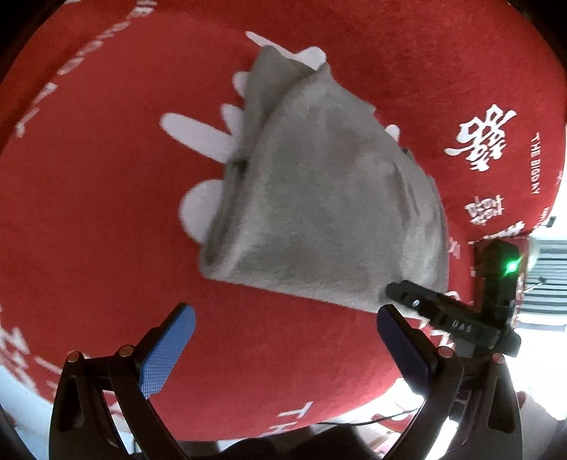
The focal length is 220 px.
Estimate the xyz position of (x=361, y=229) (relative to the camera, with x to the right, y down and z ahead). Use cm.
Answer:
(7.3, -1.1, 19.9)

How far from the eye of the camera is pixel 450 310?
0.146m

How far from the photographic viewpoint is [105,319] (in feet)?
0.338

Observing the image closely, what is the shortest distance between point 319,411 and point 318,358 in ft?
0.330

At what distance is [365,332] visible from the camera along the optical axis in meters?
0.233

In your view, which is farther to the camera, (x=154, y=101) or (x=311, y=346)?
(x=311, y=346)

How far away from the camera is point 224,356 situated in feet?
0.480

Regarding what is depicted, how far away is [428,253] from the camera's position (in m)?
0.299

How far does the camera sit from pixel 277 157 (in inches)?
5.61

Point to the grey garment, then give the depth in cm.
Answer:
(319,197), 16.7 cm

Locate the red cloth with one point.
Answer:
[106, 212]

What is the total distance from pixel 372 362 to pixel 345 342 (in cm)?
8.4

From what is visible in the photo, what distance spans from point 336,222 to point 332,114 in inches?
4.48

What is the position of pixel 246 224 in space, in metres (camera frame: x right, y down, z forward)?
(-0.023, -0.009, 0.129)

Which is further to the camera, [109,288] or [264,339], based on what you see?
[264,339]

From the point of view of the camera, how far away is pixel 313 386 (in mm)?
196

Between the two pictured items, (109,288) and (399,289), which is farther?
(399,289)

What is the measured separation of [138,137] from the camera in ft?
0.403

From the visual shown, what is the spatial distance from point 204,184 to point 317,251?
0.099 meters
